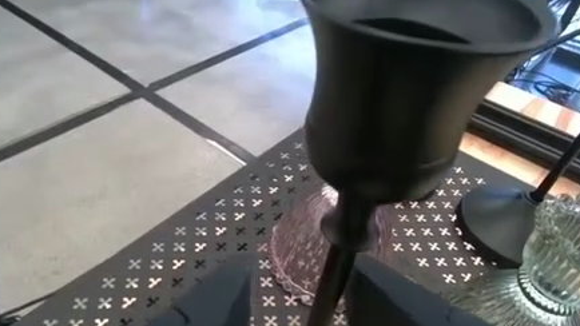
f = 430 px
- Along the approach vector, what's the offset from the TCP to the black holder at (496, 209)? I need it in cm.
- About 15.7 centimetres.
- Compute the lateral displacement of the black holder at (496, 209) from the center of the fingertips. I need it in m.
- Looks like 0.138 metres to the right.
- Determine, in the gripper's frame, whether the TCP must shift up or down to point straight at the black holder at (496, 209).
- It's down.
